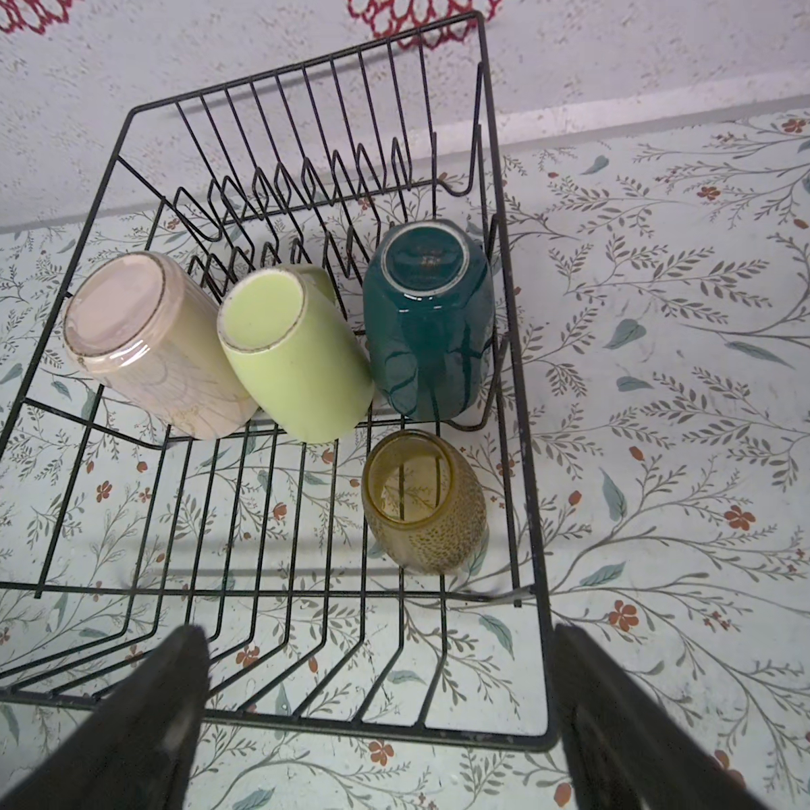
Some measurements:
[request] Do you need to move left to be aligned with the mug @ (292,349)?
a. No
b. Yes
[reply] b. Yes
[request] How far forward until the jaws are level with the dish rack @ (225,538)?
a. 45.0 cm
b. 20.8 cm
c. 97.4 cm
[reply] b. 20.8 cm
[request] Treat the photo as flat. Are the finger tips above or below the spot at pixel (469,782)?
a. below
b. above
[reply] b. above
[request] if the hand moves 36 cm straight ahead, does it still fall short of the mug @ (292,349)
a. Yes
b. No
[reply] b. No
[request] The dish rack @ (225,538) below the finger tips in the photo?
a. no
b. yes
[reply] a. no
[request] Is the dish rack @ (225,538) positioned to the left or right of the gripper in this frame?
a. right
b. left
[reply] b. left
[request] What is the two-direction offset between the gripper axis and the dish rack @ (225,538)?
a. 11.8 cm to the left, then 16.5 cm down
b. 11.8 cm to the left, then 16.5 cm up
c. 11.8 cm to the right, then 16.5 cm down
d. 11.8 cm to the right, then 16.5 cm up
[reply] a. 11.8 cm to the left, then 16.5 cm down
